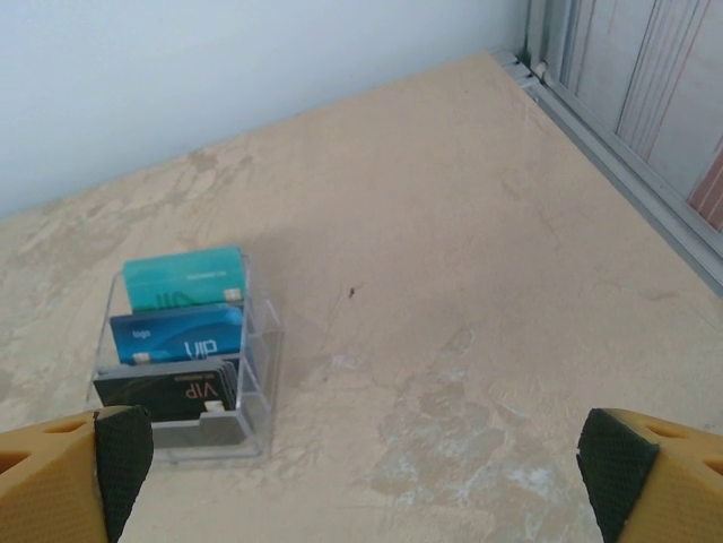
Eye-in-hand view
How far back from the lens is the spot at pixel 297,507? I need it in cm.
25.5

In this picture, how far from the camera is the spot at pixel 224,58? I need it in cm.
46.8

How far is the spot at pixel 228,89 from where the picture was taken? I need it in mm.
494

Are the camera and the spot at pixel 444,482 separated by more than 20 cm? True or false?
true

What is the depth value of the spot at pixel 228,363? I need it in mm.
261

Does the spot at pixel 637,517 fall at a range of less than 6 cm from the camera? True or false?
false

